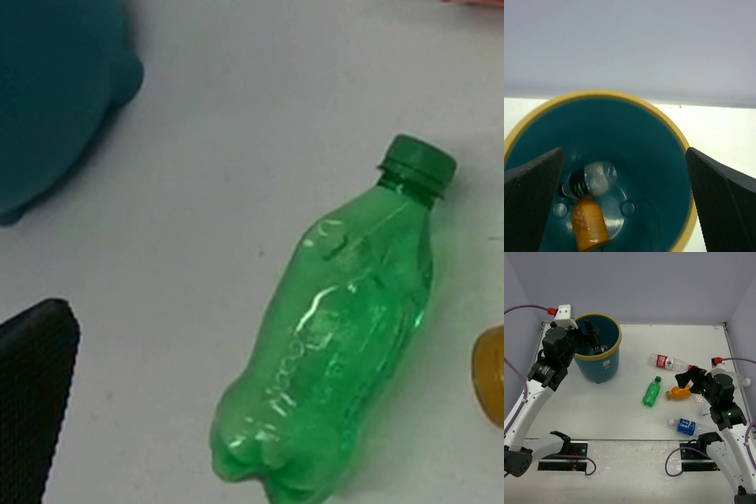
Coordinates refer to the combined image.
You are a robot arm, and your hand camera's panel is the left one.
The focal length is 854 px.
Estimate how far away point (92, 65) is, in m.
0.48
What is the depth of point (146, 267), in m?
0.47
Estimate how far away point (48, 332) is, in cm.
13.4
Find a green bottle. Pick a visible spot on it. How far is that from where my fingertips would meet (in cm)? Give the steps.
Where the fingertips would meet: at (324, 295), depth ≈ 14.9 cm
Green bottle: at (333, 351), depth ≈ 34.6 cm
Ahead = object depth - fingertip depth = 34.6 - 14.9 = 19.7 cm
Right of the fingertips ≈ 0.2 cm
Down from the fingertips ≈ 4.6 cm
Distance = sqrt(ahead^2 + right^2 + down^2) = sqrt(19.7^2 + 0.2^2 + 4.6^2) = 20.2 cm
